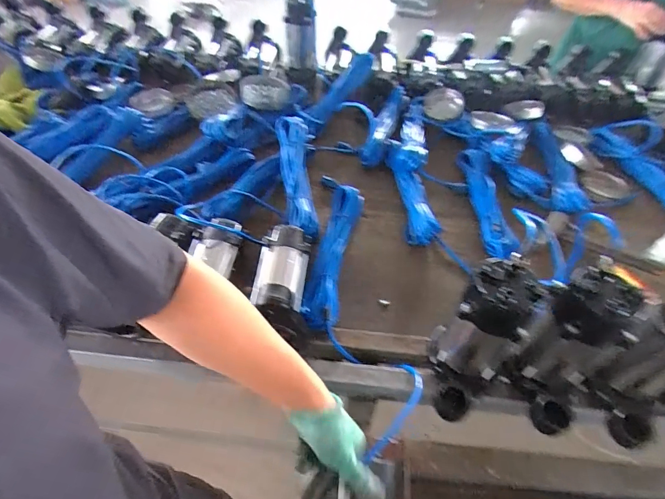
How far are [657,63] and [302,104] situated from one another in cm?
120.6

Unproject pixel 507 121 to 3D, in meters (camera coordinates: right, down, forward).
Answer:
(0.495, -0.363, 1.075)

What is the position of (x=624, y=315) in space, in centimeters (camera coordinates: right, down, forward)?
(37.0, 8.4, 48.1)

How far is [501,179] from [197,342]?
0.880m

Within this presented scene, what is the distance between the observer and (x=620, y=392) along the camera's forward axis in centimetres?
62.3

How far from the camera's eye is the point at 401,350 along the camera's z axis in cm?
69.0

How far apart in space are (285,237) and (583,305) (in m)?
0.489

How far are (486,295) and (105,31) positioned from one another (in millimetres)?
1685

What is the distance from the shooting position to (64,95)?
1.174m

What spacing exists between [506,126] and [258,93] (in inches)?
28.68

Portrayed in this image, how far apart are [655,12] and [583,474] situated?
4.622 feet

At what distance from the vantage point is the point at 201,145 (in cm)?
102.4

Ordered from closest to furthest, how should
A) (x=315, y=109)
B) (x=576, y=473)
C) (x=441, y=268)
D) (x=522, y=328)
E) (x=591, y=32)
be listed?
(x=522, y=328), (x=576, y=473), (x=441, y=268), (x=315, y=109), (x=591, y=32)

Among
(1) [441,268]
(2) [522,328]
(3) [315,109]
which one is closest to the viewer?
(2) [522,328]

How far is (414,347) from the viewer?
691 mm

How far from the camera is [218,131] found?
0.974 meters

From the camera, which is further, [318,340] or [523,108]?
[523,108]

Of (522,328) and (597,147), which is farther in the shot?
(597,147)

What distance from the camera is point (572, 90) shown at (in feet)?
4.130

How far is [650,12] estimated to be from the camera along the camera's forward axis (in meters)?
1.198

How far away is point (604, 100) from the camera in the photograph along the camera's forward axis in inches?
48.66

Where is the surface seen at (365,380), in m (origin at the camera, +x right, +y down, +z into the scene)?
(0.055, 0.221, 0.642)

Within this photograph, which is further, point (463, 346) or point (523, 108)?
point (523, 108)
